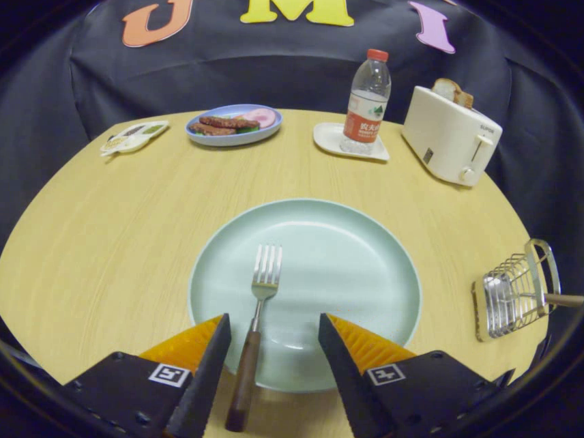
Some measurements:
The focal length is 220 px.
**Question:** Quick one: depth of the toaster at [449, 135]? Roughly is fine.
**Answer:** about 27 cm

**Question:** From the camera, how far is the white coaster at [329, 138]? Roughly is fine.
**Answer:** about 41 cm

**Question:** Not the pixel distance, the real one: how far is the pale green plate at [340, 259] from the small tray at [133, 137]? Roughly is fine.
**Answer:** about 54 cm

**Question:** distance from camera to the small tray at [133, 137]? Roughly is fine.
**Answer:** about 39 cm

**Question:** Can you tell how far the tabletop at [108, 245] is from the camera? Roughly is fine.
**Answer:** about 21 cm

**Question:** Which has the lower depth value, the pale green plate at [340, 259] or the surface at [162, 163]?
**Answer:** the pale green plate at [340, 259]

